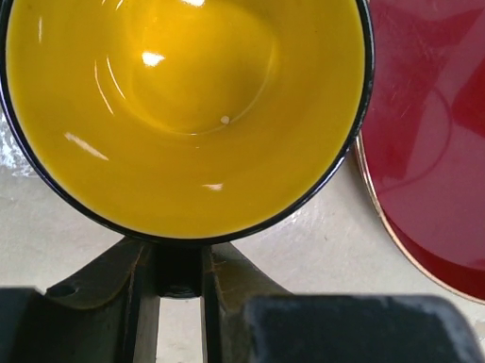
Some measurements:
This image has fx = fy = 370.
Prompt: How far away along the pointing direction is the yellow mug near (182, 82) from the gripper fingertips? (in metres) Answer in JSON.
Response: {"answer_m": 0.043}

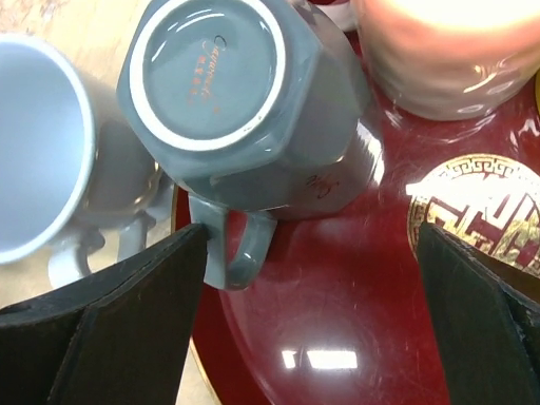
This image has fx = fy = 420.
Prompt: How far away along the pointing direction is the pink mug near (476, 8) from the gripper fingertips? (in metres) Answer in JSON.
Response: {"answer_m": 0.035}

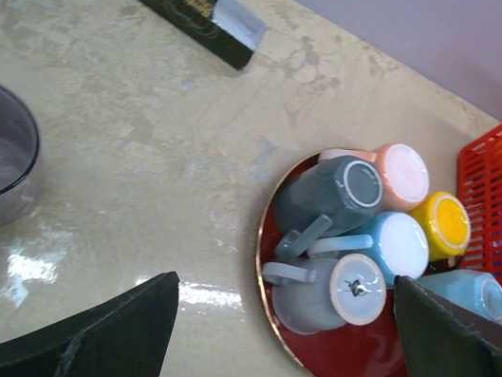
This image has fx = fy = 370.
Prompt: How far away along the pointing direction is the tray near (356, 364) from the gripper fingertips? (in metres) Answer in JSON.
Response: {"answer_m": 0.084}

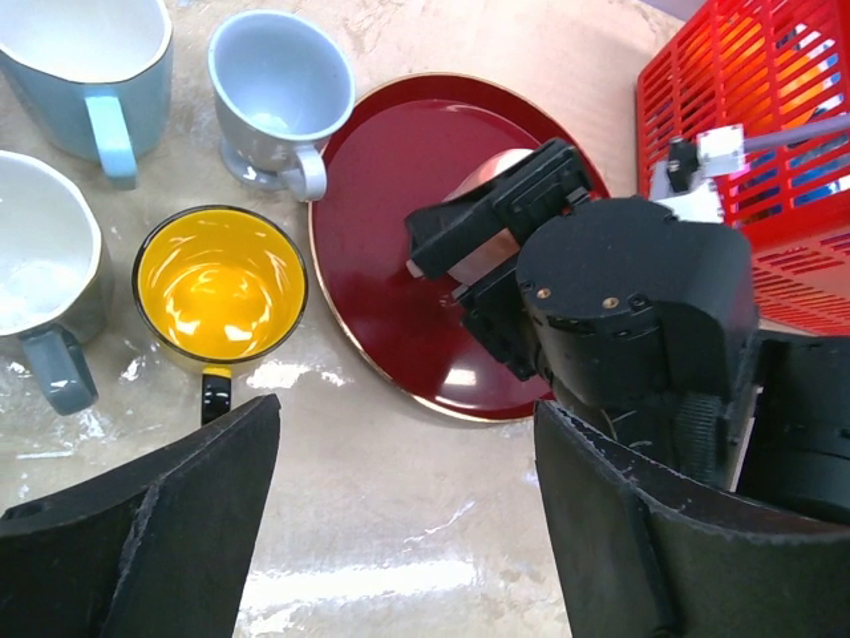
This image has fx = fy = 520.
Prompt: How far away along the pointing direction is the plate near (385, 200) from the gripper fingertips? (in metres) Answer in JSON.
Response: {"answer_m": 0.276}

